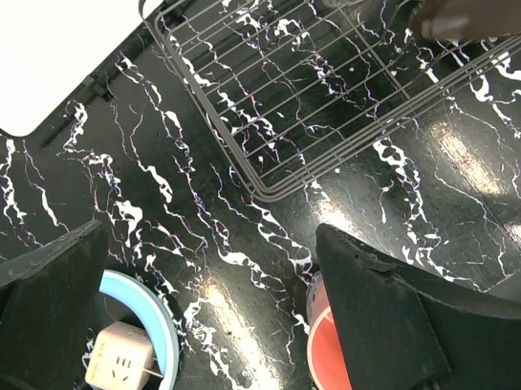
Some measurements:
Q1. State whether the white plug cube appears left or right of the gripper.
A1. left

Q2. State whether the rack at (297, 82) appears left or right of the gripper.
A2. right

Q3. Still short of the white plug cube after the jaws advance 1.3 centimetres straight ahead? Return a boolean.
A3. True

